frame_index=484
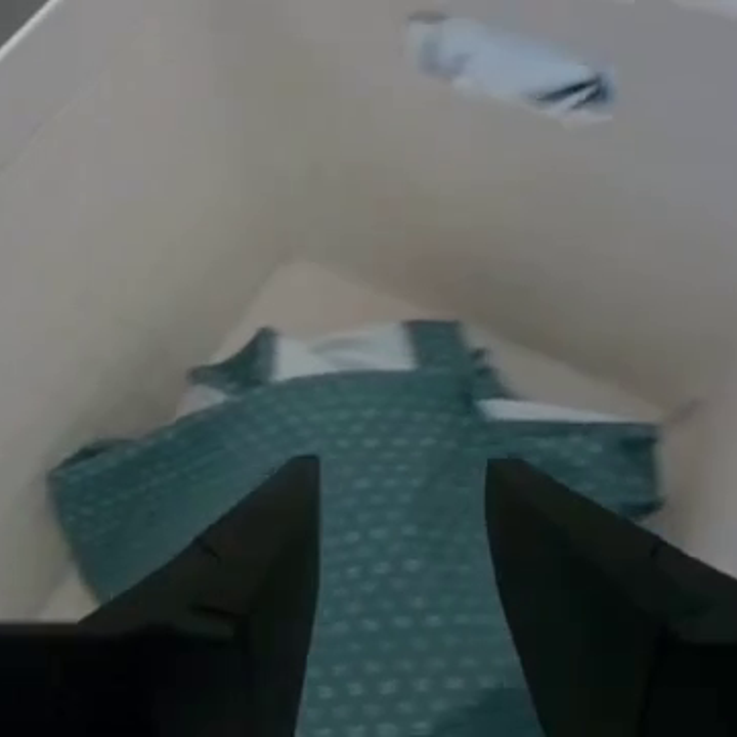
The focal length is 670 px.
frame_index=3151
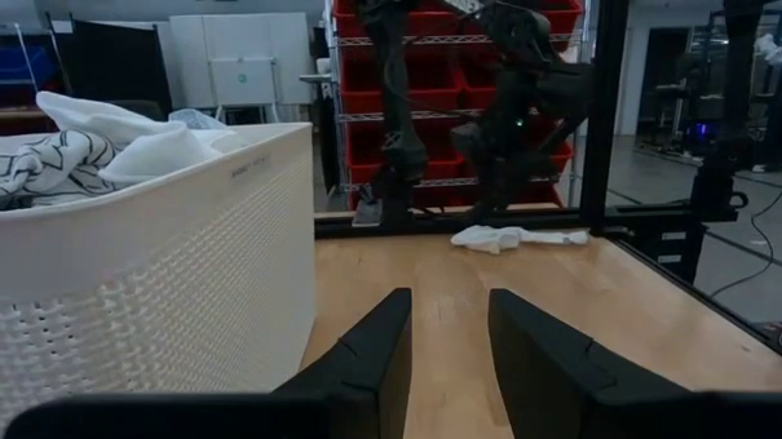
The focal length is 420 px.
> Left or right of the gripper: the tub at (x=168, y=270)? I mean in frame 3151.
left
